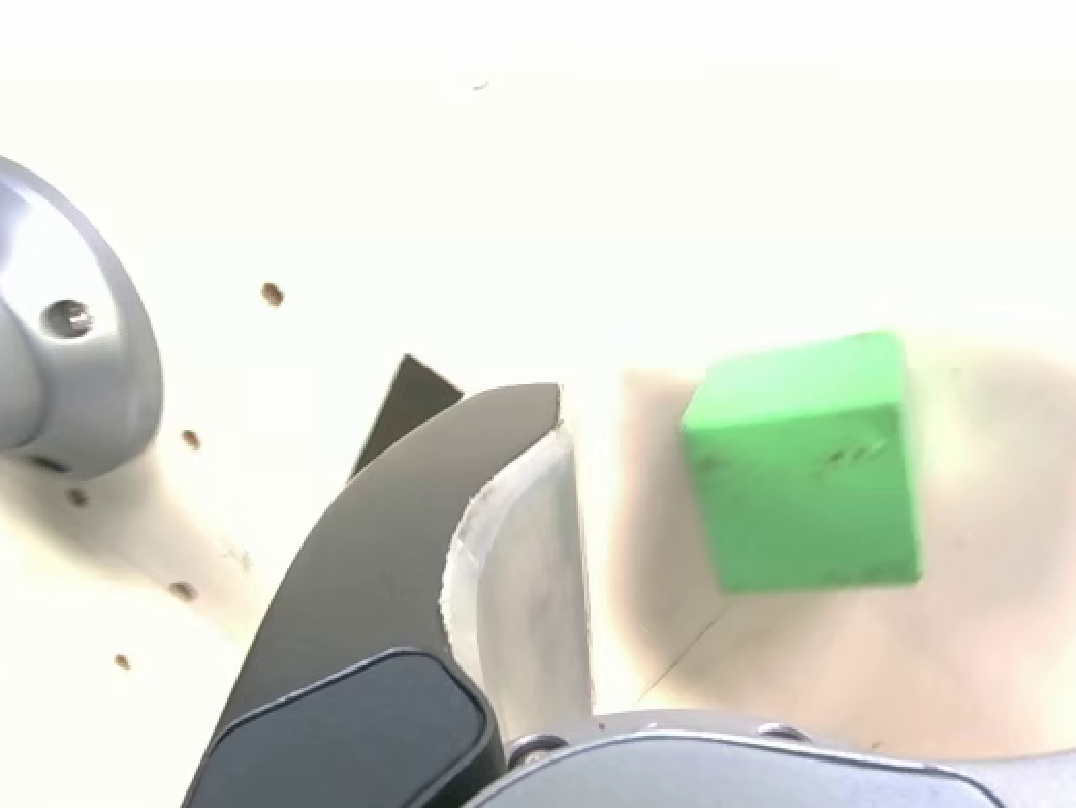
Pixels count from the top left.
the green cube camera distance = 14.7cm
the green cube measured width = 3.9cm
